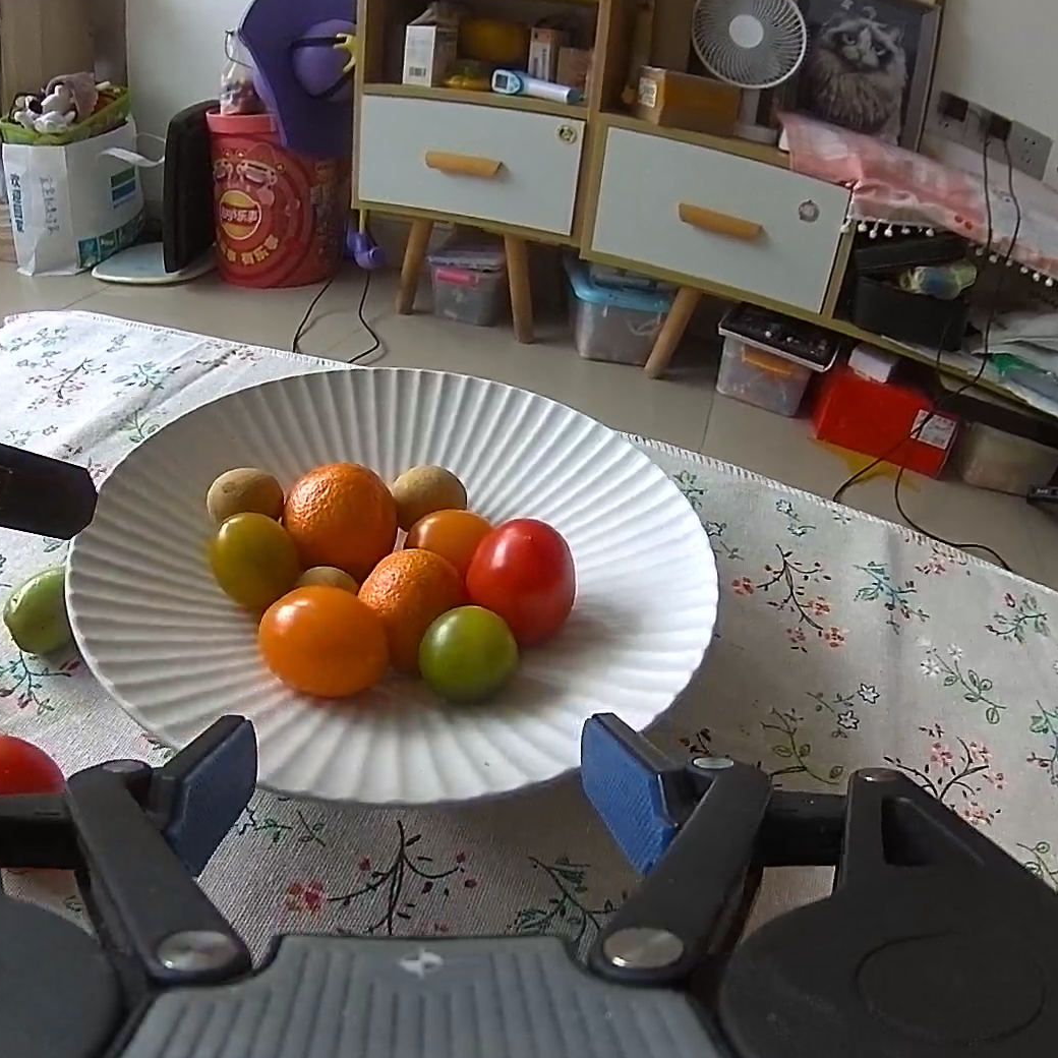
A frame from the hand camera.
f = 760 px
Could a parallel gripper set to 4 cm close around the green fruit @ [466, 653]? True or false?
True

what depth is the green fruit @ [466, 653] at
20.5 cm

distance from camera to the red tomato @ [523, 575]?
21.9 cm

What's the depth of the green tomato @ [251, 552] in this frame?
23.2 cm

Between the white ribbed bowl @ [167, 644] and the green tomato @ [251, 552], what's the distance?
4.0 cm

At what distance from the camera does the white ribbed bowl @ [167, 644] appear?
21.2 cm

